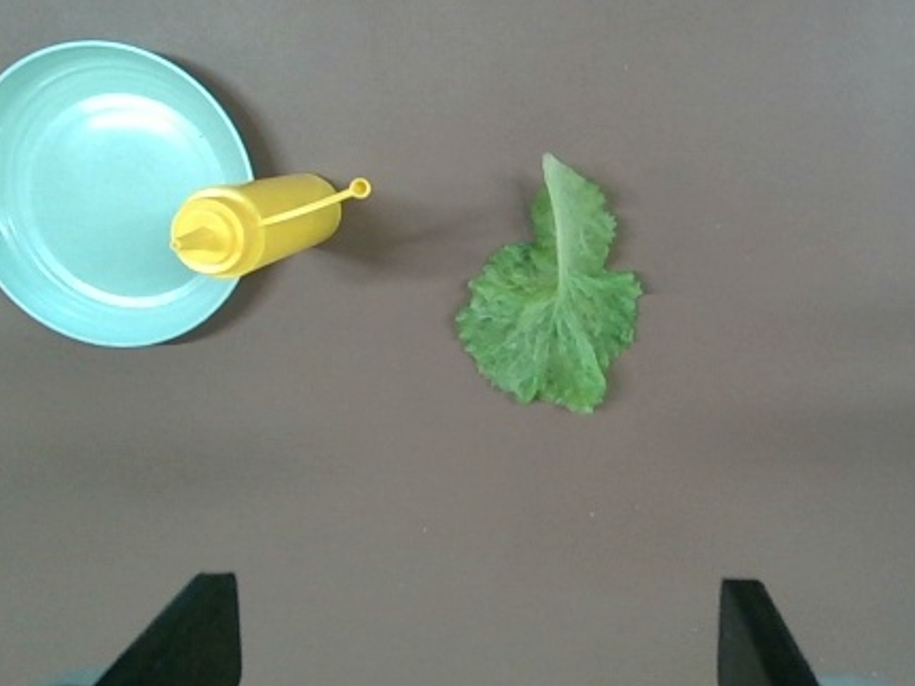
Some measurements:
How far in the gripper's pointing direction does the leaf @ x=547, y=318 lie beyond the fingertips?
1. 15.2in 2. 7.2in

1

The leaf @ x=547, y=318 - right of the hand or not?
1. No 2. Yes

2

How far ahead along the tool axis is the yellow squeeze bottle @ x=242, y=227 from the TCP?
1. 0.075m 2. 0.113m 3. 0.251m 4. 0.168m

3

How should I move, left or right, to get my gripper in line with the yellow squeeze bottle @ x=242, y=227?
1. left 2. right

1

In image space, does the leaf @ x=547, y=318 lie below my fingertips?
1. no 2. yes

1

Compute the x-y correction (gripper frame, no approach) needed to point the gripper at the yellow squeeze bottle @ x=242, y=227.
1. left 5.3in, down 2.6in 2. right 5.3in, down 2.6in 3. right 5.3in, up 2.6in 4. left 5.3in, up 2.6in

4

